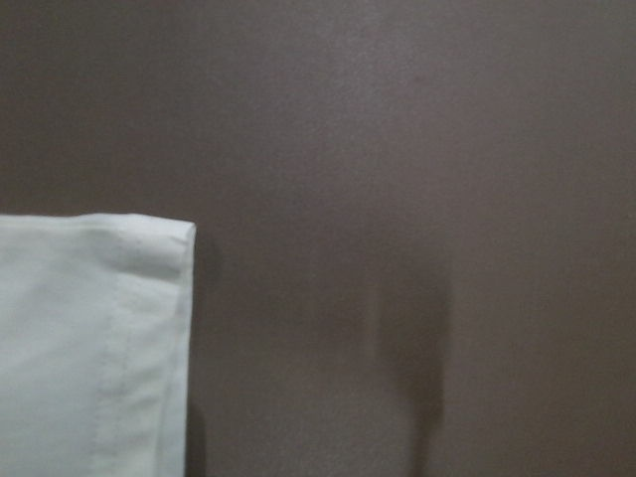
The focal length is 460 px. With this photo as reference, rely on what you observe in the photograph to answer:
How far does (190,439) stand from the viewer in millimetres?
151

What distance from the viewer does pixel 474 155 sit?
0.576 feet

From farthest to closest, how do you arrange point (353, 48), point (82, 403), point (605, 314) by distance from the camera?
point (605, 314) > point (353, 48) > point (82, 403)

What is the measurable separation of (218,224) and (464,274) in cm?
9.3

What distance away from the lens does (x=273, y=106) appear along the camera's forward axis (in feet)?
0.524

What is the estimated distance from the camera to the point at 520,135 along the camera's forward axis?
180 millimetres

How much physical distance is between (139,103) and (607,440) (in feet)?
0.719

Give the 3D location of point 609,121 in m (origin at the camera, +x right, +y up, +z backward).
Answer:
(0.120, 0.048, -0.189)

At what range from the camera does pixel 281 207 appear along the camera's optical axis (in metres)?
0.160

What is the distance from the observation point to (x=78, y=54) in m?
0.147

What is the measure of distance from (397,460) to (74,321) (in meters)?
0.121

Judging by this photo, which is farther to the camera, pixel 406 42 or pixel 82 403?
pixel 406 42

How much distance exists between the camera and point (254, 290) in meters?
0.157

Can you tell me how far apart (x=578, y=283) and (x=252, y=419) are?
13.7 centimetres

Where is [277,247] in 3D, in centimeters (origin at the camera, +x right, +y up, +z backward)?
(-1.4, -0.4, -15.9)

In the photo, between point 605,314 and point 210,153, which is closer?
point 210,153

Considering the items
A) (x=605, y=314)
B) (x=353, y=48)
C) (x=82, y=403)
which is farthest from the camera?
(x=605, y=314)

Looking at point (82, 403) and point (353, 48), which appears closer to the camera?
point (82, 403)

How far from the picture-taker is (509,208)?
17.8 centimetres

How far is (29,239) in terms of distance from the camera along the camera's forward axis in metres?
0.141

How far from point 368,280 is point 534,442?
0.093m

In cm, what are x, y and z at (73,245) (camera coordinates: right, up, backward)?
(-7.7, -0.3, -14.4)
